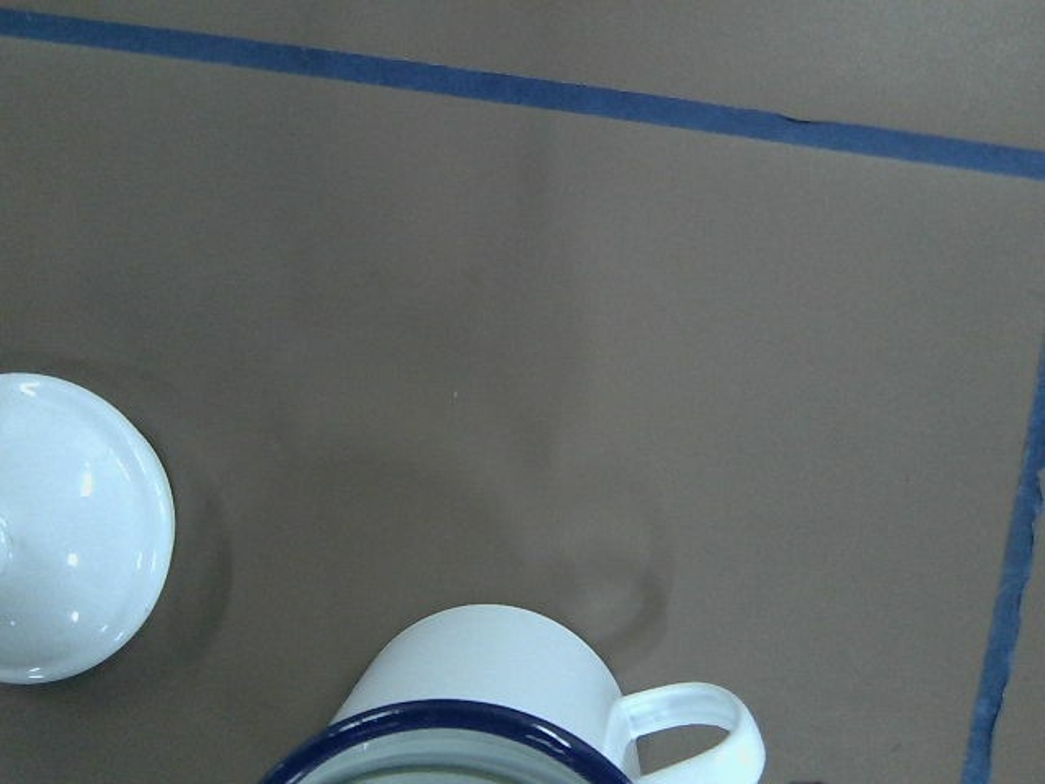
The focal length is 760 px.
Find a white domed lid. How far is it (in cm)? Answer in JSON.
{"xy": [85, 490], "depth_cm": 25.6}
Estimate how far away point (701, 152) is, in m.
0.25
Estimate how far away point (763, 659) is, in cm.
25.5
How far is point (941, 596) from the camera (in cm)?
25.2
